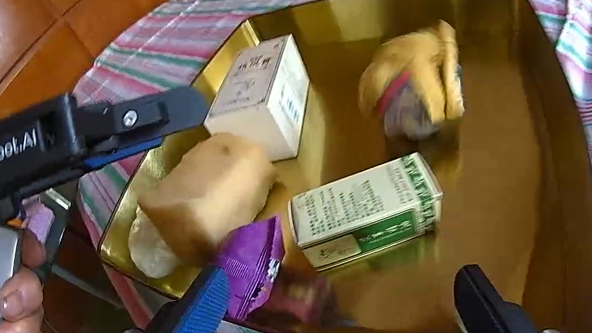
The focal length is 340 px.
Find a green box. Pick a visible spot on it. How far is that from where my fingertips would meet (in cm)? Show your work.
Where the fingertips would meet: at (343, 266), depth ~ 12.9 cm
Green box: at (368, 211), depth ~ 15.6 cm
Ahead = object depth - fingertip depth = 15.6 - 12.9 = 2.7 cm
Right of the fingertips ~ 1.2 cm
Down from the fingertips ~ -1.9 cm
Total distance = sqrt(ahead**2 + right**2 + down**2) = sqrt(2.7**2 + 1.2**2 + (-1.9)**2) = 3.5 cm
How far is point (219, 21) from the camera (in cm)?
48.3
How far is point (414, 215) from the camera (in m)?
0.159
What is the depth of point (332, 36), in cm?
31.7
